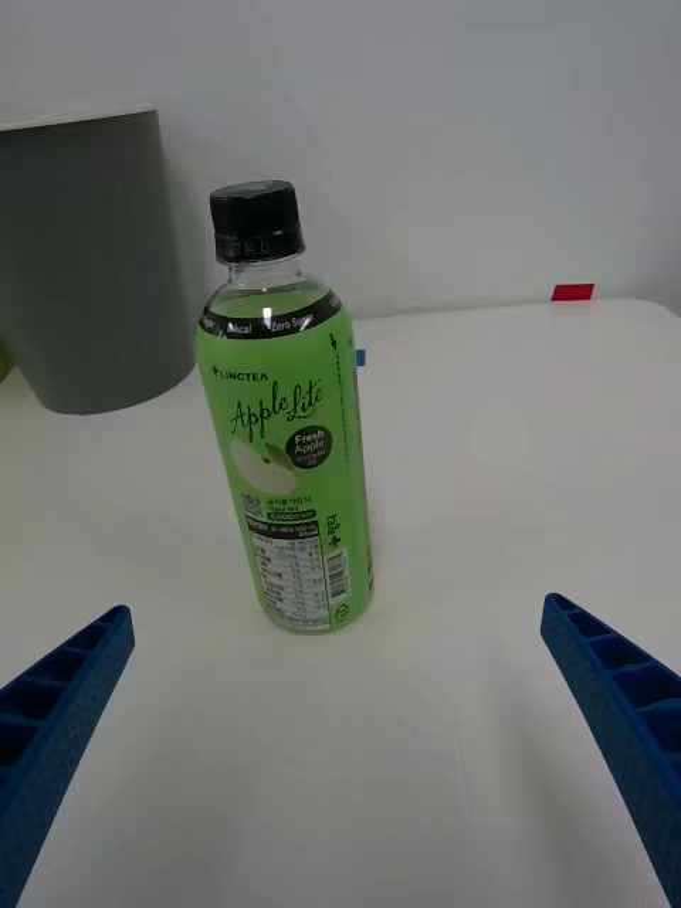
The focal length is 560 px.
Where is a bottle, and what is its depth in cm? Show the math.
Location: (287, 426)
Edge pixels: (213, 423), (357, 394)
Size in pixels = sqrt((357 - 213)^2 + (423 - 394)^2) = 147 px
True size ≈ 5.8 cm
Distance = focal length * true size / size in pixels = 560 * 5.8 / 147 = 22.1 cm
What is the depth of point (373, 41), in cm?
48.4
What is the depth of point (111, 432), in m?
0.467
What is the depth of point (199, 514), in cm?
36.8
